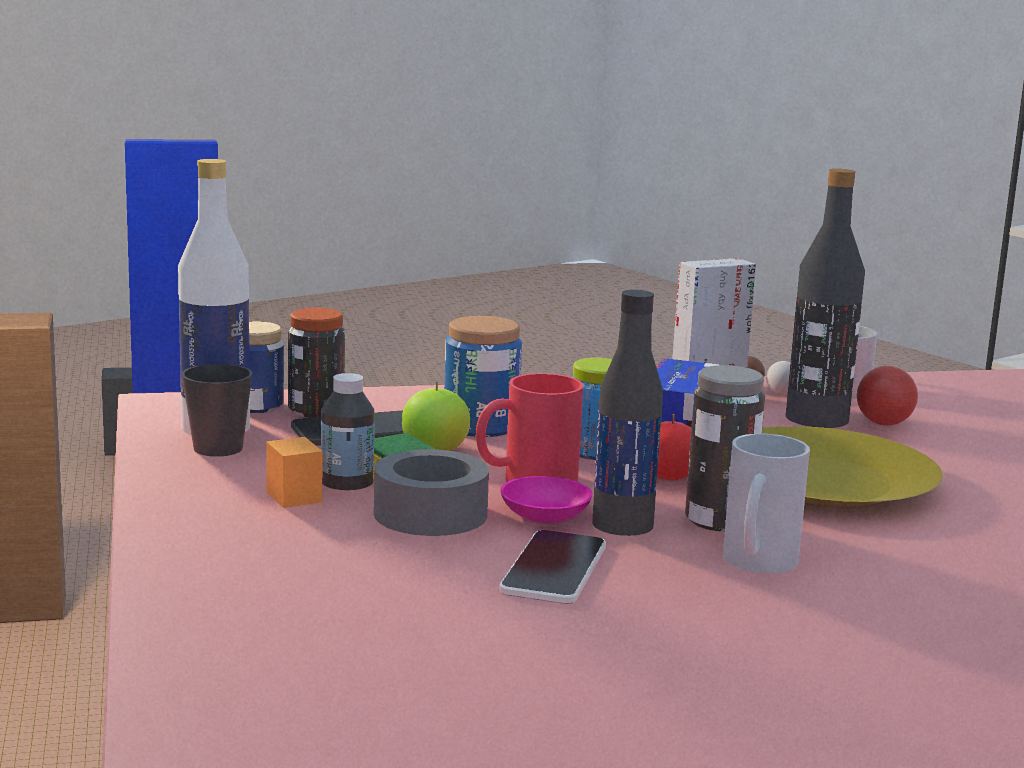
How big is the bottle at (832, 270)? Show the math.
Real size ≈ 30.3 cm
Endpoints: (817, 426), (842, 169)
Size in the image = √((842 − 817)² + (426 − 169)²) = 258 px
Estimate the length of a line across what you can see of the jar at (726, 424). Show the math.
Real size ≈ 15.8 cm
Endpoints: (717, 530), (732, 366)
Size in the image = √((732 − 717)² + (530 − 366)²) = 165 px
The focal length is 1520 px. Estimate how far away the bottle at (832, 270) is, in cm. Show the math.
Depth = focal length × real size ÷ size in the image = 1520 × 30.3 ÷ 258 = 178.5 cm
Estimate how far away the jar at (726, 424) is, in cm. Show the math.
Depth = focal length × real size ÷ size in the image = 1520 × 15.8 ÷ 165 = 145.6 cm
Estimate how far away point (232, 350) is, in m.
1.667
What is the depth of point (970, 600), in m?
1.343
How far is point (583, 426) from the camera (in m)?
1.653
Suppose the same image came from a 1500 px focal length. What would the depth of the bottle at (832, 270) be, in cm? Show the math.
Depth = focal length × real size ÷ size in the image = 1500 × 30.3 ÷ 258 = 176.2 cm
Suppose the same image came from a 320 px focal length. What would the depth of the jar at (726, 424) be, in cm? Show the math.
Depth = focal length × real size ÷ size in the image = 320 × 15.8 ÷ 165 = 30.6 cm
